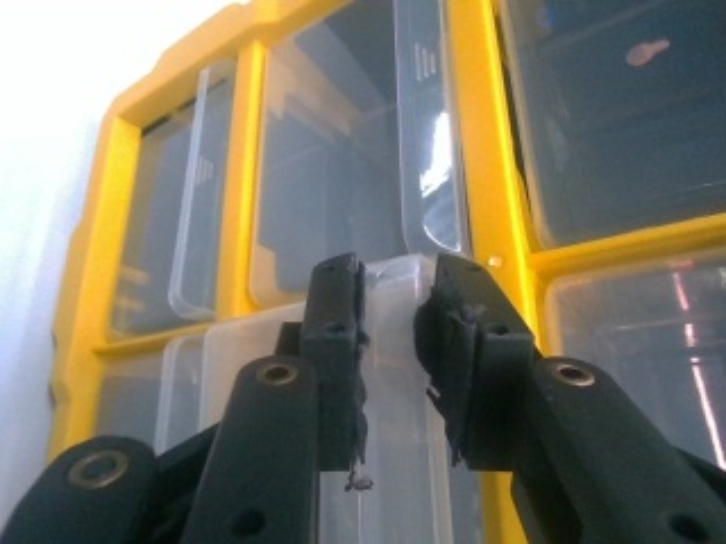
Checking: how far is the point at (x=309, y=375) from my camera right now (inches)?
Estimated at 2.8in.
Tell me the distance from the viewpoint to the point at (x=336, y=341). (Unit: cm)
About 7.7cm.
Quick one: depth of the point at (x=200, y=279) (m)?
Around 0.177m.
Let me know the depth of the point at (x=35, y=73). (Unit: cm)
Maybe 24.0cm.
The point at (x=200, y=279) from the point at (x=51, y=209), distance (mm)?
Just about 115mm.
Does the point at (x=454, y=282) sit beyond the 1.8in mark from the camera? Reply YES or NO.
YES
